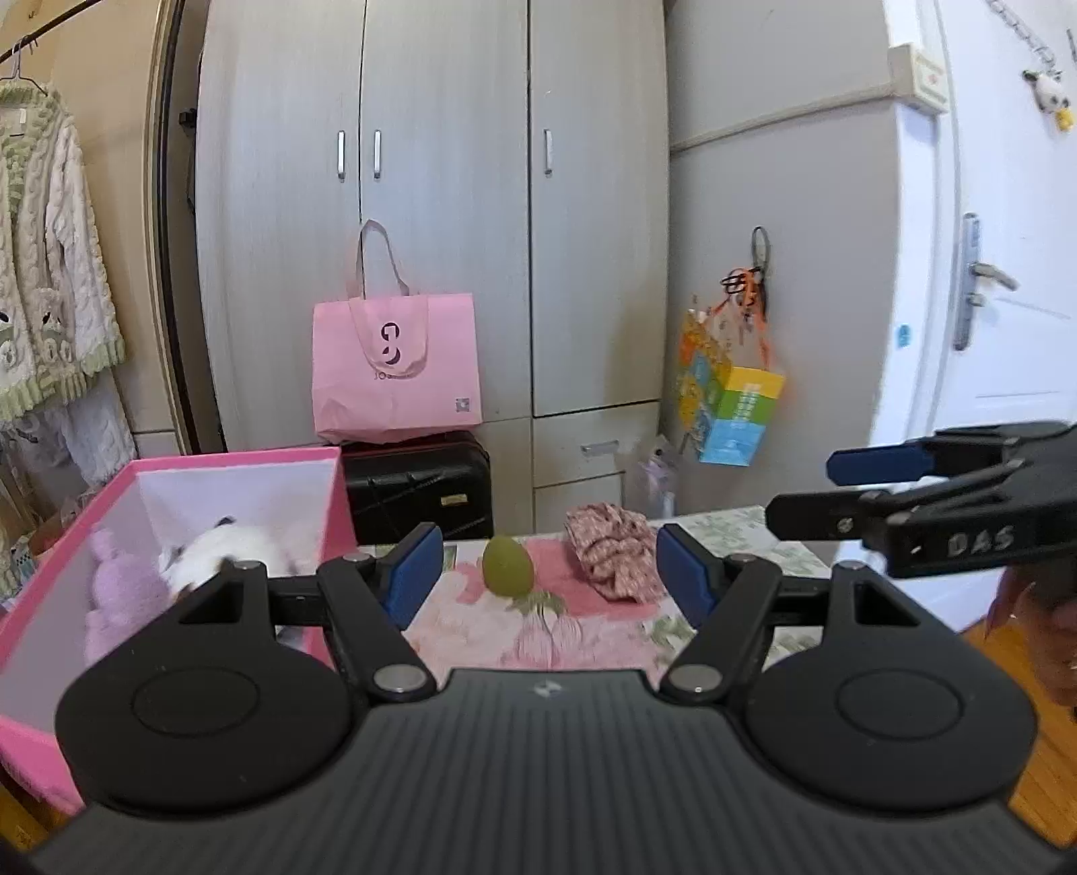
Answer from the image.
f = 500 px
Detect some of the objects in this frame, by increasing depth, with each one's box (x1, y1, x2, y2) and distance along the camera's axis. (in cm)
- white plush toy: [159, 517, 294, 600]; 21.9 cm
- crumpled patterned cloth: [566, 503, 667, 603]; 37.3 cm
- colorful gift bag: [678, 295, 785, 466]; 79.5 cm
- white door: [197, 0, 364, 450]; 80.8 cm
- white door: [360, 0, 531, 421]; 87.6 cm
- black suitcase: [342, 432, 494, 545]; 88.6 cm
- pink shopping bag: [312, 219, 482, 444]; 89.8 cm
- white wardrobe: [197, 0, 668, 533]; 94.8 cm
- white door: [530, 0, 669, 417]; 102.3 cm

